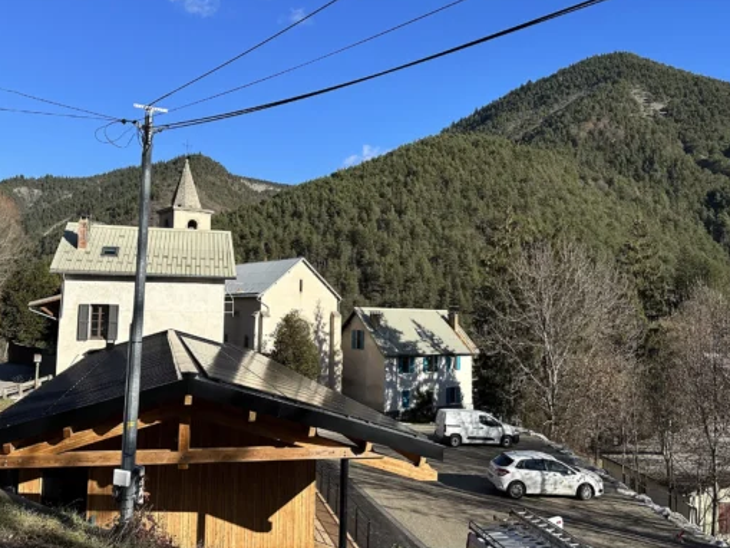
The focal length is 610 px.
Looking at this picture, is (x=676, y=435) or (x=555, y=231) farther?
(x=555, y=231)

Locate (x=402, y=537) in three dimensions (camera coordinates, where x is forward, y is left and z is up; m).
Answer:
(15.00, -0.90, -6.33)

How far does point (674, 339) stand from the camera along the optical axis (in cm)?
3870

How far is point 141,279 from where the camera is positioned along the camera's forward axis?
345 inches

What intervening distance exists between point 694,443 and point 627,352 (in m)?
9.27

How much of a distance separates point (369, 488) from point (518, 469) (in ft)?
15.5

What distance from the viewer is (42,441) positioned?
910 centimetres

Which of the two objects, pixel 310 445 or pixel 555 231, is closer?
pixel 310 445

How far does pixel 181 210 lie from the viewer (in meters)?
43.3

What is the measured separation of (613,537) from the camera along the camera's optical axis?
16214mm

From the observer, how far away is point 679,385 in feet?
87.3

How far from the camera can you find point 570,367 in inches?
1255

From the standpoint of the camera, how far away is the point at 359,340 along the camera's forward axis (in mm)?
41524

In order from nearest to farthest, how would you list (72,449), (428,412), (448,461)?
(72,449), (448,461), (428,412)

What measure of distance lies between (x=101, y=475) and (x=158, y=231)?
22126 millimetres

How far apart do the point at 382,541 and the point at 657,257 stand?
1954 inches

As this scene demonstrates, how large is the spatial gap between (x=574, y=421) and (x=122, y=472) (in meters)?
27.6

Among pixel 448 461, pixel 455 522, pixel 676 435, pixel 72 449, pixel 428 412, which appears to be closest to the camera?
pixel 72 449

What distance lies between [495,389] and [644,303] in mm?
17425

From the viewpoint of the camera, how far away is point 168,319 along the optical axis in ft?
95.2

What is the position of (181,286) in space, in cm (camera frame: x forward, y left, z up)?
(2939, 872, -57)

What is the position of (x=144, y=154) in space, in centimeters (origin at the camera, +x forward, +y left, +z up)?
(917, 329, 179)

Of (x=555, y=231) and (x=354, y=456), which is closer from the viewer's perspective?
(x=354, y=456)
